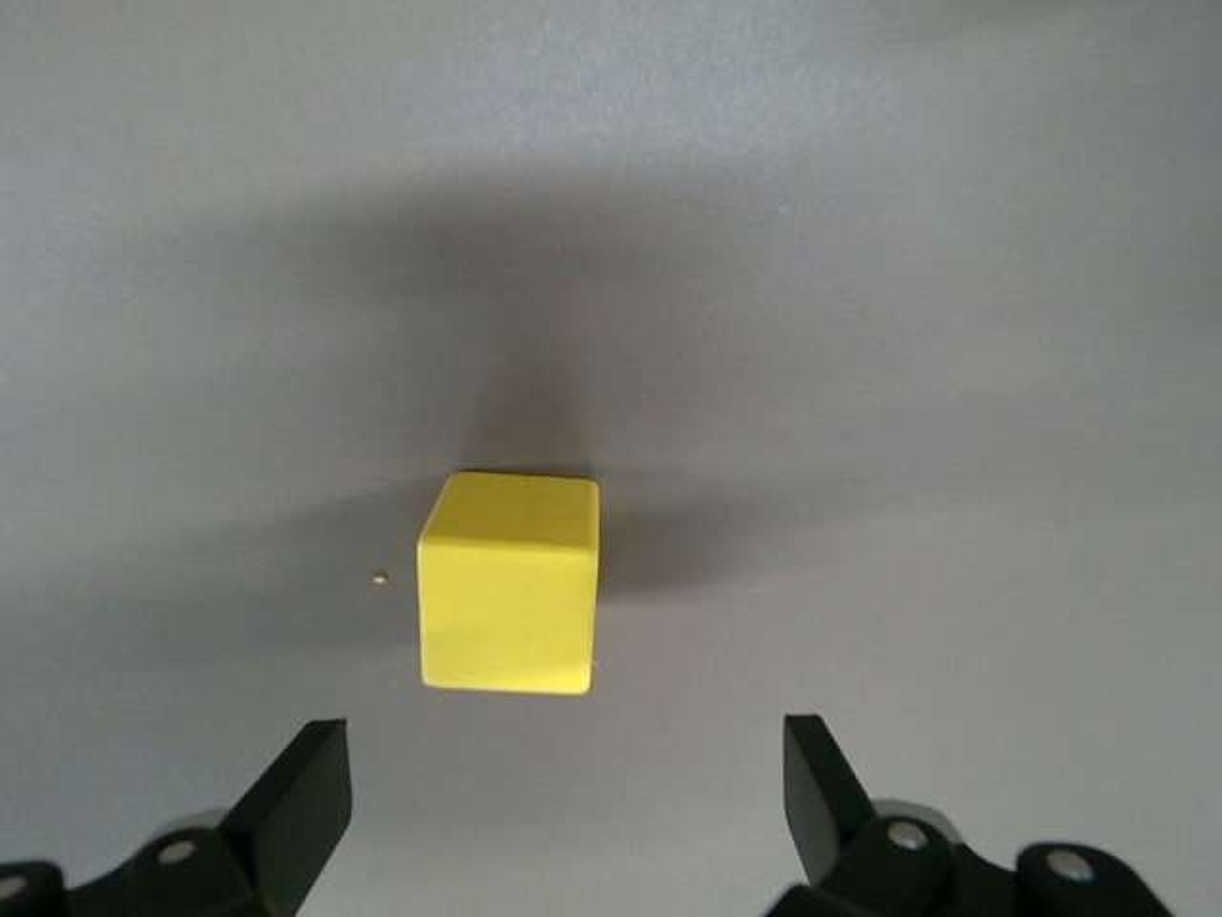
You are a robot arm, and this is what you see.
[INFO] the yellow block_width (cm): 5
